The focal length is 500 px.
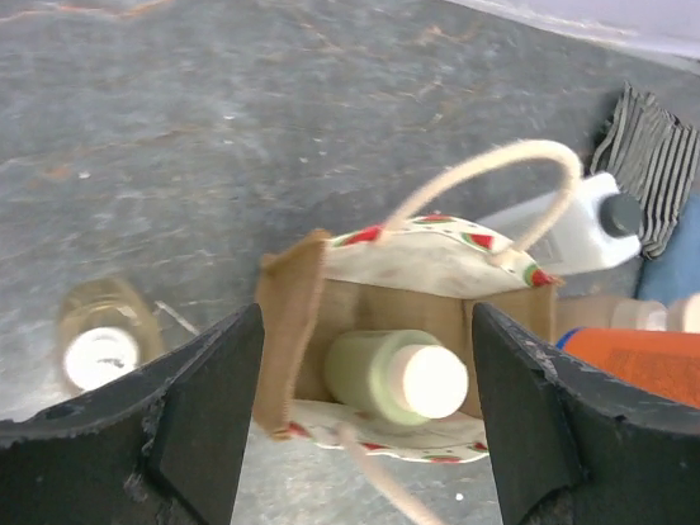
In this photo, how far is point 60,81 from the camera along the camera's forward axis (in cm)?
42.3

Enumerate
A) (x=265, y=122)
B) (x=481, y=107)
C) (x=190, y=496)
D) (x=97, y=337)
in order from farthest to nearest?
(x=481, y=107) > (x=265, y=122) > (x=97, y=337) > (x=190, y=496)

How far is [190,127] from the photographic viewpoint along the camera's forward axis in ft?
1.487

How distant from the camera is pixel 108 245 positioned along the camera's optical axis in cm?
41.8

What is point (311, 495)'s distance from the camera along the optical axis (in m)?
0.445

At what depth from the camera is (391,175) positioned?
514 millimetres

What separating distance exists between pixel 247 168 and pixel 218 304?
0.130m

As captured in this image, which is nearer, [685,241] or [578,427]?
[578,427]

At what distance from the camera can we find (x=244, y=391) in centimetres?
13.0

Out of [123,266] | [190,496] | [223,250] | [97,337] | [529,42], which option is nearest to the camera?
[190,496]

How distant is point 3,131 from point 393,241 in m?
0.326

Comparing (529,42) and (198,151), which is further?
(529,42)

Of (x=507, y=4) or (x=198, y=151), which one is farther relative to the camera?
(x=507, y=4)

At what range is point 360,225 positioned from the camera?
49.6cm

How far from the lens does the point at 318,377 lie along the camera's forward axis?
46.0 cm

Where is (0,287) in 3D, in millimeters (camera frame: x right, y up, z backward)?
(-268, -19, -390)

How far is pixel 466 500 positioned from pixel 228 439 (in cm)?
44.8

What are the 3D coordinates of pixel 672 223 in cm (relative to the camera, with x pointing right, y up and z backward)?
(40.0, 4.8, -58.9)

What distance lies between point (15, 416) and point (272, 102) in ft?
1.110

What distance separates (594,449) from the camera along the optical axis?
0.065 metres

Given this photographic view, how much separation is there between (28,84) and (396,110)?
33.6 cm

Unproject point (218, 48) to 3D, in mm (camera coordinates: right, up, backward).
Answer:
(-125, 205, -472)

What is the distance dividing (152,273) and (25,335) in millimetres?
102
